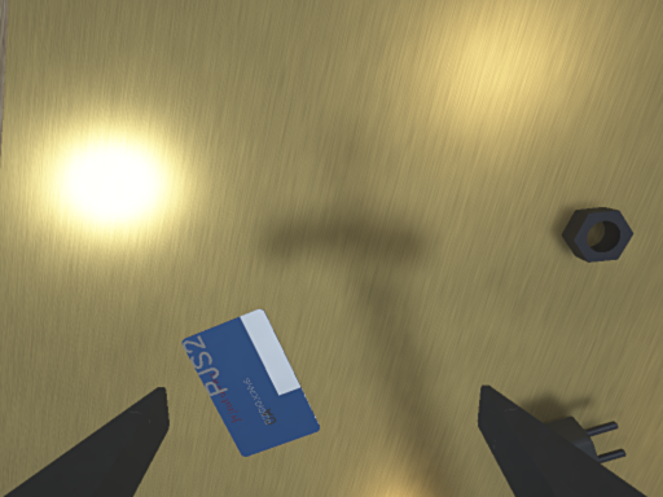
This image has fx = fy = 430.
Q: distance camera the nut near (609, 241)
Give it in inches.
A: About 8.9 inches.
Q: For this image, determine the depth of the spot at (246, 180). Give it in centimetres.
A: The camera is 23.2 centimetres from the spot at (246, 180).
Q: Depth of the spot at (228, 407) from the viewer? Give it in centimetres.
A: That's 26.2 centimetres.
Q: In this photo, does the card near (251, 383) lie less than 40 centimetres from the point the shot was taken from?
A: Yes.
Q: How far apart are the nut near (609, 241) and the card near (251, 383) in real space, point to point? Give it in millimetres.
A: 214 millimetres
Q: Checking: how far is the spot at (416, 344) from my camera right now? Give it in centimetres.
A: About 24.9 centimetres from the camera.
